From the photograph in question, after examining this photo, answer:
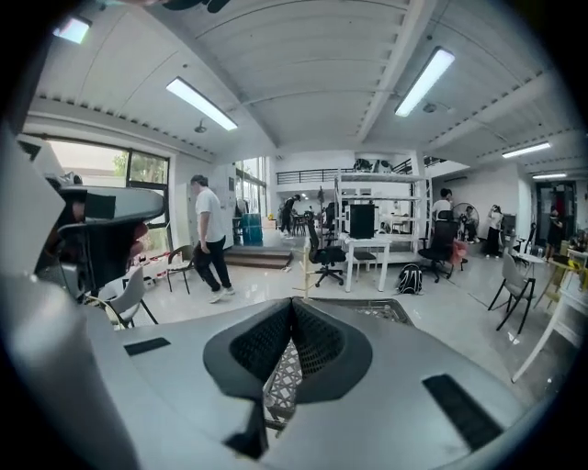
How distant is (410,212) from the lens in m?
3.710

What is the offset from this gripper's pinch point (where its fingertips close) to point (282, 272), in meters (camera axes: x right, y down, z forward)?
(-0.205, 0.716, 2.377)

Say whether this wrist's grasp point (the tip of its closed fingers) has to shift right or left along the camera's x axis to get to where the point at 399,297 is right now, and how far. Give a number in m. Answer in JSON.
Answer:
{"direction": "right", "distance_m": 1.369}

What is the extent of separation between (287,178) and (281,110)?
164.28 inches

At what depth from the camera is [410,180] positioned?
2283 millimetres

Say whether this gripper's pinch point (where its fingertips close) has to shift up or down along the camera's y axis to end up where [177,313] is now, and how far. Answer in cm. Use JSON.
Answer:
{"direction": "down", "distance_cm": 95.0}

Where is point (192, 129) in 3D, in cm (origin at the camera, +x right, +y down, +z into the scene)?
(-186.6, -185.4, 186.4)

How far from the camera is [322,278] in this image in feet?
6.608

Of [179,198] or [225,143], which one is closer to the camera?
[179,198]

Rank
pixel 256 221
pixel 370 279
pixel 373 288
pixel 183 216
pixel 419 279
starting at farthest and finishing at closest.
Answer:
pixel 256 221, pixel 183 216, pixel 370 279, pixel 373 288, pixel 419 279

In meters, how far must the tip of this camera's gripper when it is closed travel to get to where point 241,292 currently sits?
2.059

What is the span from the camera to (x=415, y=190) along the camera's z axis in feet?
8.029

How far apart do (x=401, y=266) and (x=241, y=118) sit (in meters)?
3.978

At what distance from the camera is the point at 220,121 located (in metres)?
1.448

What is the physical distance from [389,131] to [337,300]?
328.5 centimetres

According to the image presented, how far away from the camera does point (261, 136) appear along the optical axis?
2.520 m

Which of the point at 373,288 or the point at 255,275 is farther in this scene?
the point at 255,275

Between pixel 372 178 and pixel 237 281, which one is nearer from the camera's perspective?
pixel 237 281

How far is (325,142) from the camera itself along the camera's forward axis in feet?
8.939

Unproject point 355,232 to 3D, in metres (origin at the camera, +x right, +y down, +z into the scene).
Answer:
(0.803, 0.028, 1.732)

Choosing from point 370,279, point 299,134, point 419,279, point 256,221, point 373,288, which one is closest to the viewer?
point 419,279

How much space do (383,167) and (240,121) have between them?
279.0 centimetres

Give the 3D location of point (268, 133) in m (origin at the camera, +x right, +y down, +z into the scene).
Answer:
(-0.485, -1.867, 2.323)

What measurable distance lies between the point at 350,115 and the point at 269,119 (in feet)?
4.574

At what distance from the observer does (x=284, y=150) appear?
2.938 metres

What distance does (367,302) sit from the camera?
25.43 inches

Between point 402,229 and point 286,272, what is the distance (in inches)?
169.51
